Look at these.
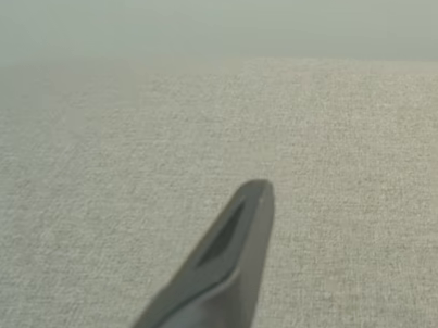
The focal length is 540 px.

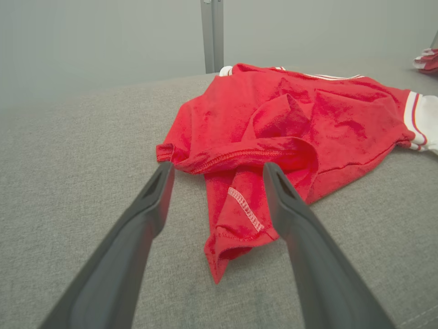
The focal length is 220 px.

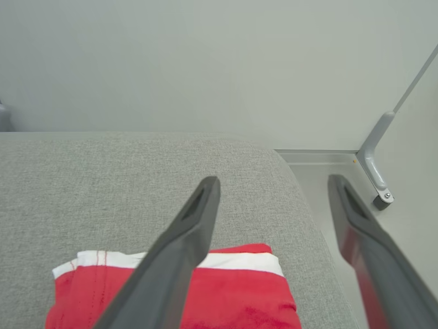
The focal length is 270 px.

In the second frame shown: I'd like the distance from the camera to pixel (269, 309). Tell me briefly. Pixel (269, 309) has a depth from the camera of 0.158 m.
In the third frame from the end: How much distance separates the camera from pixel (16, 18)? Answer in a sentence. Relative to the camera, pixel (16, 18) sits at a depth of 0.867 m.
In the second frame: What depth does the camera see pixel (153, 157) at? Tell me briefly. Pixel (153, 157) has a depth from the camera of 0.251 m.
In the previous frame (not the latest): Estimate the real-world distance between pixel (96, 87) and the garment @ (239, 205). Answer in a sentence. The vector from pixel (96, 87) to the garment @ (239, 205) has a length of 0.736 m.
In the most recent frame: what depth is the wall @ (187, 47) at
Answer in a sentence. From where the picture was taken, the wall @ (187, 47) is about 0.560 m away.
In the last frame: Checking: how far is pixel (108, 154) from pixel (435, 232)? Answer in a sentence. A string stretched from pixel (108, 154) to pixel (435, 232) would measure 0.873 m.
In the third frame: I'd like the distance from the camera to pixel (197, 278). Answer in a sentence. From the look of it, pixel (197, 278) is 0.208 m from the camera.
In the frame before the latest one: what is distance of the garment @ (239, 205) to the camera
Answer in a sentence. Relative to the camera, the garment @ (239, 205) sits at a depth of 0.173 m.
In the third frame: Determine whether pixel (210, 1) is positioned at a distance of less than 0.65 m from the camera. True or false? true
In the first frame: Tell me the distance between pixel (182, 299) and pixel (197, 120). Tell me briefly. Pixel (182, 299) and pixel (197, 120) sit about 0.302 m from each other.
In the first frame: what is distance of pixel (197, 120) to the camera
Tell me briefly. Pixel (197, 120) appears at a camera distance of 0.379 m.
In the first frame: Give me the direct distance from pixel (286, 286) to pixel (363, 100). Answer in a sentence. Measured in 3D, the distance from pixel (286, 286) to pixel (363, 100) is 0.189 m.
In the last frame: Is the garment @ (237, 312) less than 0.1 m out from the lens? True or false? false
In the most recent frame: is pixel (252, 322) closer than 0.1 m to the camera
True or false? false
